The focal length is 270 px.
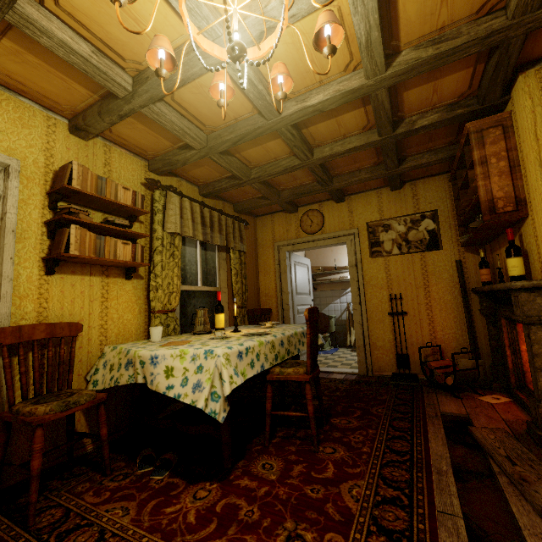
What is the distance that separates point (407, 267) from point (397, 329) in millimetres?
946

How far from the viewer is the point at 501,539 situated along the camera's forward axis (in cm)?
129

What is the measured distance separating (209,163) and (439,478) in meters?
3.60

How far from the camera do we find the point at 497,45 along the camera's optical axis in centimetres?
189

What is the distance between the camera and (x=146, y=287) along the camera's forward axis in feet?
9.84

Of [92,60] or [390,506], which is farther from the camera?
[92,60]

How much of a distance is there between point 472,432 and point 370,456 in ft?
3.07

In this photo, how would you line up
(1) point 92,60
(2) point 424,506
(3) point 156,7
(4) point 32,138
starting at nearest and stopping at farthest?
(3) point 156,7 → (2) point 424,506 → (1) point 92,60 → (4) point 32,138

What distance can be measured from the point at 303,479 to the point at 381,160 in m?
3.51

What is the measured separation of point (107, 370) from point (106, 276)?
2.94 ft

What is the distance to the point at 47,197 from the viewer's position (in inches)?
88.7

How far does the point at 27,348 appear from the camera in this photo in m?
2.03

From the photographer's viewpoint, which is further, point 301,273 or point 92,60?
point 301,273

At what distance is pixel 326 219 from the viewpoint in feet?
15.4

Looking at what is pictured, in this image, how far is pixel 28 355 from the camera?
6.66ft

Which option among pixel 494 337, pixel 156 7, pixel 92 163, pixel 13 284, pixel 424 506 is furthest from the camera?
pixel 494 337

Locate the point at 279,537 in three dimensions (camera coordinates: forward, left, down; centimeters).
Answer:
(134, -4, 132)

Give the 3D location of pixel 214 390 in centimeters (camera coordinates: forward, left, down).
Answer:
(174, 36, 77)

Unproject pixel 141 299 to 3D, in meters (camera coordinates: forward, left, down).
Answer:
(2.92, 1.40, 0.31)

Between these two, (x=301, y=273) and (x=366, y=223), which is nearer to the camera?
(x=366, y=223)

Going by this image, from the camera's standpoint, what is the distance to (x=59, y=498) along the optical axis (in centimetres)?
172

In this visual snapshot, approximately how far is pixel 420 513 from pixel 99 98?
359cm

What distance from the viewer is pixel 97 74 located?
1895mm
